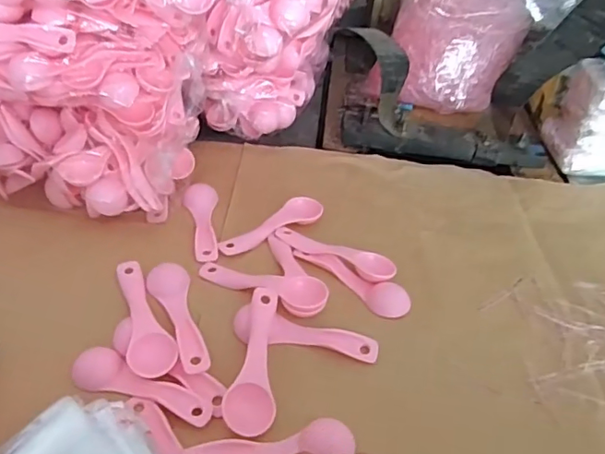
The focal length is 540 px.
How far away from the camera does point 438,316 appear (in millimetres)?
448

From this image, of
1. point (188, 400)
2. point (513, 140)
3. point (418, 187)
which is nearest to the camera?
point (188, 400)

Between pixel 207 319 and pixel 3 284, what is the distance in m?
0.178

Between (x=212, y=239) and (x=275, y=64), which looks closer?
(x=212, y=239)

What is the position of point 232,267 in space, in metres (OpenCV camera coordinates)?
(-0.061, 0.035, 0.463)

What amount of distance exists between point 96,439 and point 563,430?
1.013ft

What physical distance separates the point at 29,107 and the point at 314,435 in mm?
386

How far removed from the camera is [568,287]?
0.478 metres

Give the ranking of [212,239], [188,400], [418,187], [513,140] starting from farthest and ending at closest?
[513,140] → [418,187] → [212,239] → [188,400]

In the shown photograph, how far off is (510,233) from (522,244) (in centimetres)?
1.6

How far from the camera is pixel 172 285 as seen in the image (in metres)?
0.443

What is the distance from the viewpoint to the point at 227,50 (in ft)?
1.746

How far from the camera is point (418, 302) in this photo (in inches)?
17.98

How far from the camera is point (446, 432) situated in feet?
1.248

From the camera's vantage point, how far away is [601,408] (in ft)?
1.286

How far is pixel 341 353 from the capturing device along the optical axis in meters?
0.419

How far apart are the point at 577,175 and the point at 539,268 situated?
0.194 meters

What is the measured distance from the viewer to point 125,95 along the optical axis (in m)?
0.464

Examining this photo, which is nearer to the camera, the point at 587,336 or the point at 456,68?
the point at 587,336

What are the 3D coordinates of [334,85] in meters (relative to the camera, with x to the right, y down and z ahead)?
(0.045, -0.205, 0.781)

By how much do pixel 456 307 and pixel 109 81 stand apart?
1.166 ft

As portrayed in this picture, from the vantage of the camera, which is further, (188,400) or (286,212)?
(286,212)

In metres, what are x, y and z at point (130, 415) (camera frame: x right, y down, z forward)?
(-0.110, 0.120, 0.336)
